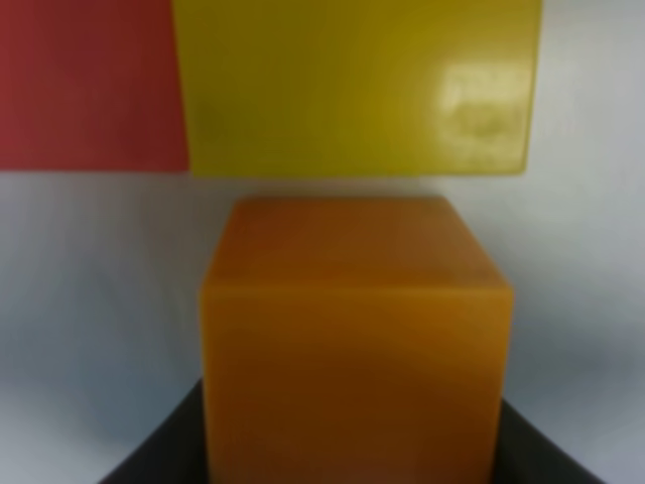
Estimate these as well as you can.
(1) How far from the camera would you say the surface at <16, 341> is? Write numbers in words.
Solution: Thirteen centimetres.
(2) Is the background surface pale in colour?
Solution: Yes, it is pale
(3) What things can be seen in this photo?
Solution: Orange block, yellow rectangle, red rectangle, dark gripper parts, pale surface
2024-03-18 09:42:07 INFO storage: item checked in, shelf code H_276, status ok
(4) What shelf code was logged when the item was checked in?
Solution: H_276
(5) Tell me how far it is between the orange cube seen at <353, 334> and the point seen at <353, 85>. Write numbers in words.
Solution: Three centimetres.
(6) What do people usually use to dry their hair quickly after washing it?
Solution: A hair dryer
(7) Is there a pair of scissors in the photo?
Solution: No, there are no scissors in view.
